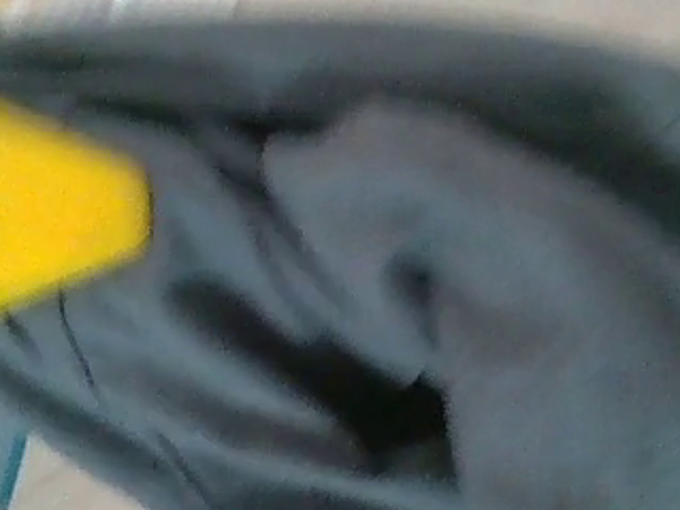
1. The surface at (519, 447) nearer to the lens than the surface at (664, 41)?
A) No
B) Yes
B
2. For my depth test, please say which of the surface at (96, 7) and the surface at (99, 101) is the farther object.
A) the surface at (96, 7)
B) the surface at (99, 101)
A
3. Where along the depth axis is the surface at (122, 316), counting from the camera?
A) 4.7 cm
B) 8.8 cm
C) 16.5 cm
C
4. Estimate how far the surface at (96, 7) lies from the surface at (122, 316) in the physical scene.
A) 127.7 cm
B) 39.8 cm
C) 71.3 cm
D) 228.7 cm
C
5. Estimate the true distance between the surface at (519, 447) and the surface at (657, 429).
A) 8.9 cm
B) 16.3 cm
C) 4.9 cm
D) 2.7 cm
D
